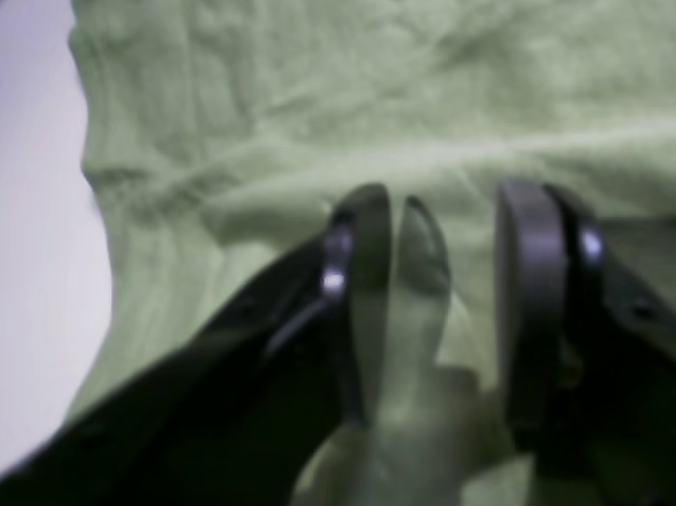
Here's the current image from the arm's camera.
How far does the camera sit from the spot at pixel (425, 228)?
5.1 inches
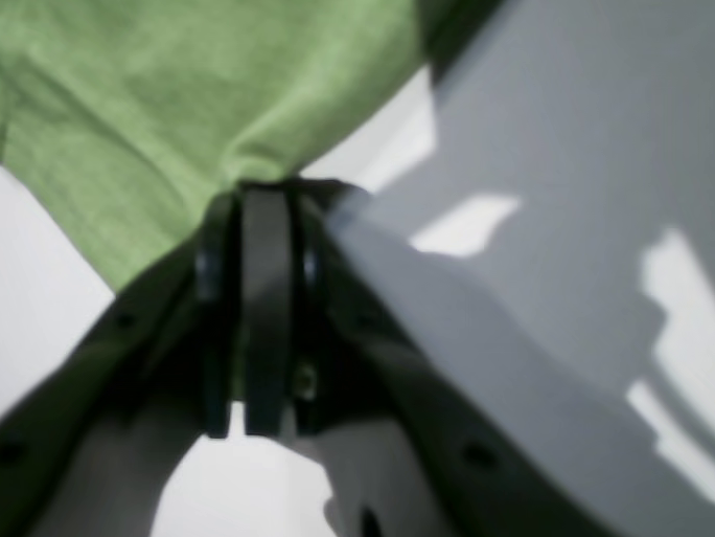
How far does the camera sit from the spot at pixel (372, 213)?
4.5 inches
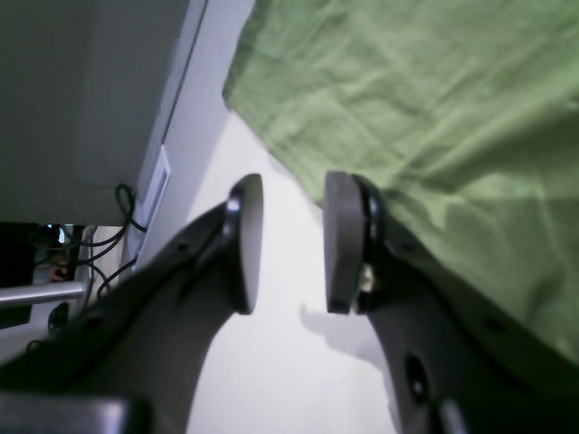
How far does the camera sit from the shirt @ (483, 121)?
5.4 inches
